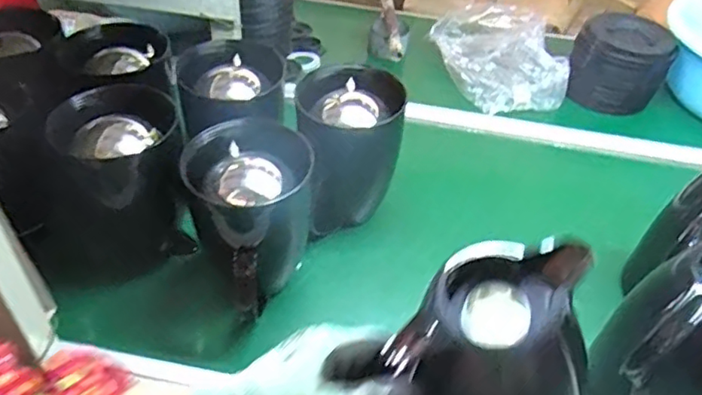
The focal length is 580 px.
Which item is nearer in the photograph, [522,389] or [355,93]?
[522,389]

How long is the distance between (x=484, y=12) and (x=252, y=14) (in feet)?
1.508

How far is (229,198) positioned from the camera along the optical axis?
0.594 metres

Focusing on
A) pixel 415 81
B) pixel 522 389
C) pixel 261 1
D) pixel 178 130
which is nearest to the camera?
pixel 522 389

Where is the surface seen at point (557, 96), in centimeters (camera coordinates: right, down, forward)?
(35.8, -17.6, 101.3)

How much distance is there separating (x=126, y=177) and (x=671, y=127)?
93.8 centimetres

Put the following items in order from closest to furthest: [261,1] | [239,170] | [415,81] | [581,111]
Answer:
[239,170] → [261,1] → [581,111] → [415,81]

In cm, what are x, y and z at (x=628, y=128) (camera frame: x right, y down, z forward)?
(52.0, -12.9, 109.6)

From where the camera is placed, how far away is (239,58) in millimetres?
739

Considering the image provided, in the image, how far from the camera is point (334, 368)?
33.8 centimetres

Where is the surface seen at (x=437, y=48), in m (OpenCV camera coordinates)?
(0.166, -0.287, 1.127)

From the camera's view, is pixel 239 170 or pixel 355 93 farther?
pixel 355 93

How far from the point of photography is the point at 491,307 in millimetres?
374

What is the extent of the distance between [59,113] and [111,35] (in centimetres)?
16.1

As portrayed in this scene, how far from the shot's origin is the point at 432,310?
0.350 meters

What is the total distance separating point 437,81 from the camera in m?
1.236

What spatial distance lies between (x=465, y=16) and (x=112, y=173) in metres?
0.753

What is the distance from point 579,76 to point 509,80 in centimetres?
12.1

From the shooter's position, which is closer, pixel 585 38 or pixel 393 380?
pixel 393 380

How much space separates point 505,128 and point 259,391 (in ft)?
2.433

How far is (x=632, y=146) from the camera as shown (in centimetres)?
92.2

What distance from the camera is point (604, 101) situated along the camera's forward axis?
101.1 cm

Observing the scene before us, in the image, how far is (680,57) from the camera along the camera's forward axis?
1.026m
